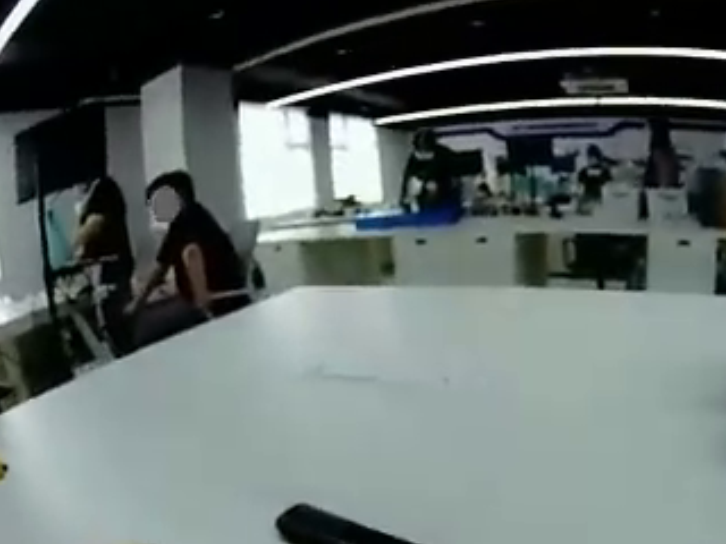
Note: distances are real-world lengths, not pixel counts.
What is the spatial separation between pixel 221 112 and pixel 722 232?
13.102 ft

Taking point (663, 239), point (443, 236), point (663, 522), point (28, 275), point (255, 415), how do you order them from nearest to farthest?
point (663, 522)
point (255, 415)
point (663, 239)
point (443, 236)
point (28, 275)

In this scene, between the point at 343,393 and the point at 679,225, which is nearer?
the point at 343,393

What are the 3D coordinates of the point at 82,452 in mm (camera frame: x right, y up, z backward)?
(-361, -210, -498)

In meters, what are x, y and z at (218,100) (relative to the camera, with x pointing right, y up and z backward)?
(-1.331, 1.561, -4.031)

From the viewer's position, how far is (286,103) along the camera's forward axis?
5.185 metres

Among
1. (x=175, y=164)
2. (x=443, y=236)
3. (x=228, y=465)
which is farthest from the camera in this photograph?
(x=175, y=164)

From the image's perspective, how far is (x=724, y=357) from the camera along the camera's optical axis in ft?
1.795

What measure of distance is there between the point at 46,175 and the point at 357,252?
2334 mm

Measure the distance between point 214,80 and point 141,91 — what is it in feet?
2.434

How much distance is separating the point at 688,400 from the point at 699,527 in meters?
0.238

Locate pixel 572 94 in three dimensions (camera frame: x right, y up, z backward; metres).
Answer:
(2.289, 2.091, -4.806)

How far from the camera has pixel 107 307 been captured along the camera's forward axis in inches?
85.20

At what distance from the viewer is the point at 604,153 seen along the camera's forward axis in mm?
4780

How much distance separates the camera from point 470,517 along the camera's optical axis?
1.100ft

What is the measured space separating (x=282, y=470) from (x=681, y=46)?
15.713 ft

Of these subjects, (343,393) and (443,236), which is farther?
(443,236)

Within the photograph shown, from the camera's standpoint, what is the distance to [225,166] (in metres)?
4.167

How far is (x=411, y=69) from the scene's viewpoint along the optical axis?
15.569 feet

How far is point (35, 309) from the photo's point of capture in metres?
1.820

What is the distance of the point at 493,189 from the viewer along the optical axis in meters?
5.195

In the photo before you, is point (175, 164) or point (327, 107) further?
point (327, 107)

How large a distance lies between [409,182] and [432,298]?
9.828 feet
